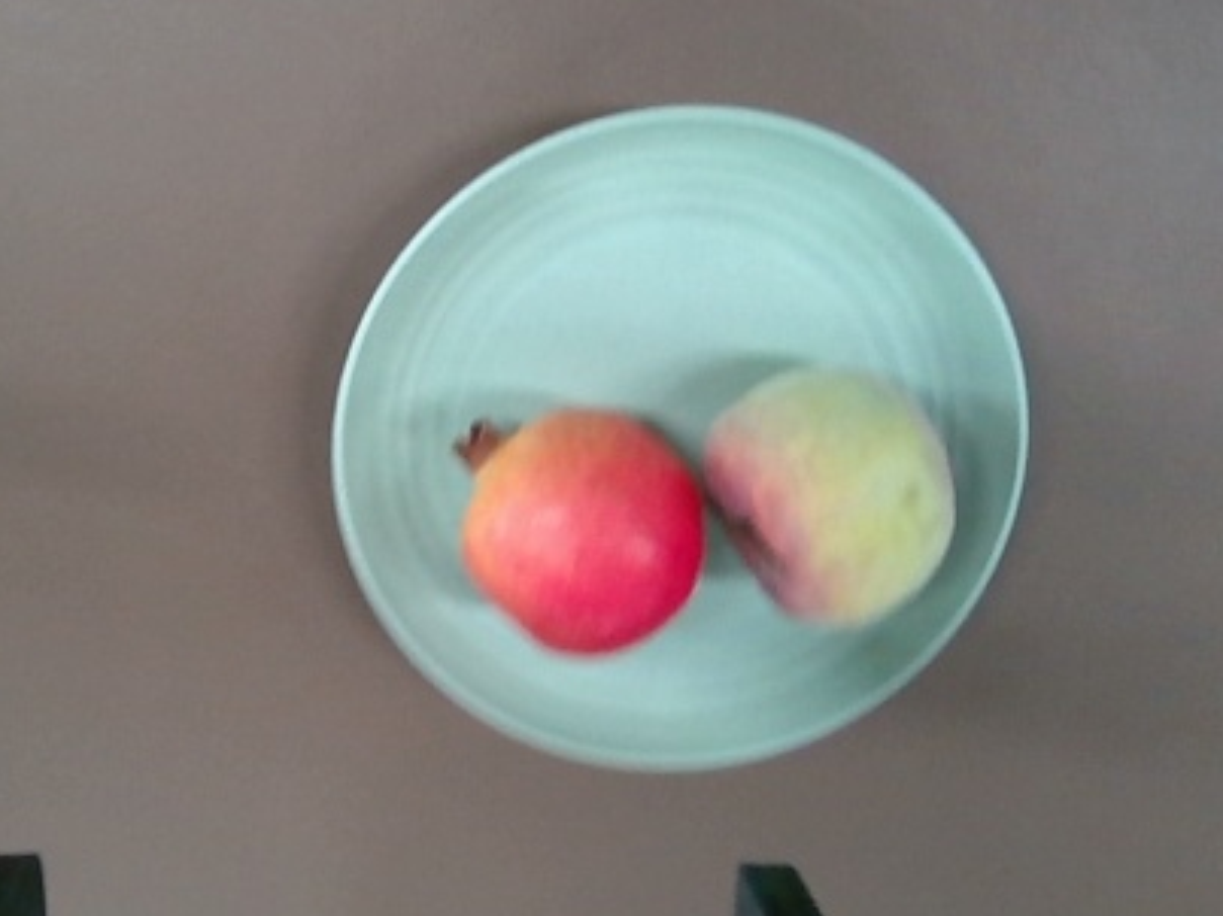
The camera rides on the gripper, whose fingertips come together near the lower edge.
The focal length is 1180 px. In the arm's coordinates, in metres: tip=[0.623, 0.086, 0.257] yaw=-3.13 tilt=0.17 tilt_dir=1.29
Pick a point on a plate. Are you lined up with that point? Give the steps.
Plate: pixel (657, 259)
Spot straight below the gripper: (473, 442)
Gap right in the image ≈ 0.062 m
Gap up in the image ≈ 0.059 m
Image right, in the arm's axes = (cos(yaw), sin(yaw)) = (cos(-3.13), sin(-3.13)) = (-1.000, -0.012)
Image up, in the arm's axes = (-sin(yaw), cos(yaw)) = (0.012, -1.000)
Move = gap right * image right + gap up * image up = 0.062 * (-1.000, -0.012) + 0.059 * (0.012, -1.000) = (-0.061, -0.060) m
Goal = tip + move = (0.623, 0.086) + (-0.061, -0.060) = (0.562, 0.026) m
Distance to move = sqrt((-0.061)^2 + (-0.060)^2) = 0.086 m
Lined up (within 0.02 m)? 0.086 >= 0.02, so no
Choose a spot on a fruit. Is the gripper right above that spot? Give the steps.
Fruit: pixel (581, 535)
Spot straight below the gripper: (473, 442)
Gap right in the image ≈ 0.035 m
Gap up in the image ≈ -0.016 m
Image right, in the arm's axes = (cos(yaw), sin(yaw)) = (cos(-3.13), sin(-3.13)) = (-1.000, -0.012)
Image up, in the arm's axes = (-sin(yaw), cos(yaw)) = (0.012, -1.000)
Move = gap right * image right + gap up * image up = 0.035 * (-1.000, -0.012) + (-0.016) * (0.012, -1.000) = (-0.035, 0.016) m
Goal = tip + move = (0.623, 0.086) + (-0.035, 0.016) = (0.588, 0.102) m
Distance to move = sqrt((-0.035)^2 + 0.016^2) = 0.038 m
Lined up (within 0.02 m)? 0.038 >= 0.02, so no
